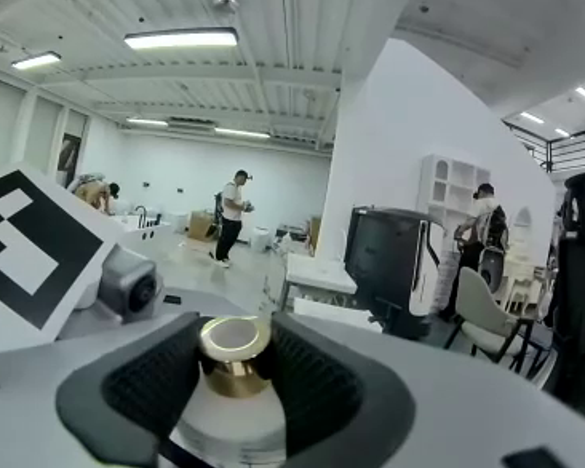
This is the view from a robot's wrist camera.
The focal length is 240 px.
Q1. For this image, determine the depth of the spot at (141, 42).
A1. 1.53 m

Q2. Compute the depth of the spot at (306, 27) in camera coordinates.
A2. 1.80 m

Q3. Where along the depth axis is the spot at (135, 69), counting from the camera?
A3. 2.47 m

